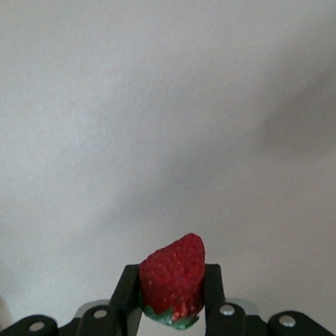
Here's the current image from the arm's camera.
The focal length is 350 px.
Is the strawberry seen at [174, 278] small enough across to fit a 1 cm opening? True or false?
False.
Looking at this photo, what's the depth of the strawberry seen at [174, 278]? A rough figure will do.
Looks like 14 cm.
